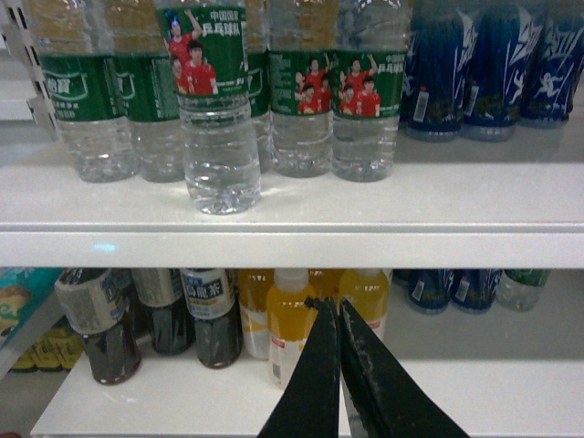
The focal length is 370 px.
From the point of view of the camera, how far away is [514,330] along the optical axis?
0.588 meters

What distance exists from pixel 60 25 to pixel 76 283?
269 mm

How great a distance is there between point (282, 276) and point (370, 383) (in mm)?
348

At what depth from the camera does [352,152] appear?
350 millimetres

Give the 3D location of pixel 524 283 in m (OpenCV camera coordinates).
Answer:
(0.371, 0.092, 0.594)

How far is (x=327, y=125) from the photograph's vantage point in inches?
13.71

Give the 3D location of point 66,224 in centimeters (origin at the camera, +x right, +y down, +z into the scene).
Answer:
(-18.7, -0.2, 29.1)

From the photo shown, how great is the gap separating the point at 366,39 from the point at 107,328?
0.440m

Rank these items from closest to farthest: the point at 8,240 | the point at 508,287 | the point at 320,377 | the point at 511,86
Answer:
the point at 320,377 → the point at 8,240 → the point at 511,86 → the point at 508,287

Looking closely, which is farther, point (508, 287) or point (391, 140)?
point (508, 287)

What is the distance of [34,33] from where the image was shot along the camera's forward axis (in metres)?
0.301

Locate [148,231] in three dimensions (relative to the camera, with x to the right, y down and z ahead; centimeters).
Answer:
(-12.0, 0.3, 29.1)

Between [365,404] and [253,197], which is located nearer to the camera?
[365,404]

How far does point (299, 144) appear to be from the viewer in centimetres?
35.6

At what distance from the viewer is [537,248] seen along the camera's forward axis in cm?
29.2

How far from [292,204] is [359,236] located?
6.9 centimetres

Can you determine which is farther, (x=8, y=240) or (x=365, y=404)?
(x=8, y=240)

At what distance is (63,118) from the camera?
0.329 m

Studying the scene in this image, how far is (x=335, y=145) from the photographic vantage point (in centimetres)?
35.9

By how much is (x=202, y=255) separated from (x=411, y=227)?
0.168 m

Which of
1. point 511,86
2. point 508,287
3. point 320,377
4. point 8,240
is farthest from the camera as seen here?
point 508,287

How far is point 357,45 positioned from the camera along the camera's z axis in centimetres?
30.1

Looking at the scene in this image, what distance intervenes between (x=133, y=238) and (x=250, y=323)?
249 millimetres
